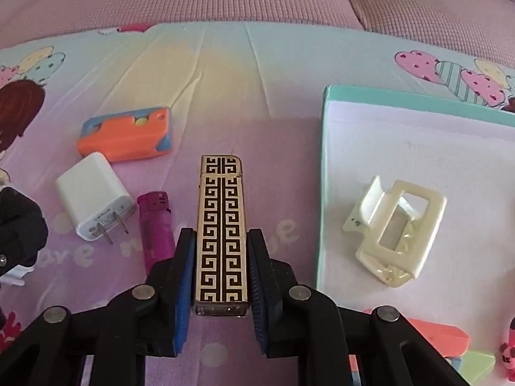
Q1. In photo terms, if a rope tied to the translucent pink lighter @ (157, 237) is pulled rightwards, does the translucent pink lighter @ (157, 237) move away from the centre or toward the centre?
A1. toward the centre

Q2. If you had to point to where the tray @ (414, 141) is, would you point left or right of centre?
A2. right

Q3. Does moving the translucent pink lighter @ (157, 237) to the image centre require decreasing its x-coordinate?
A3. no

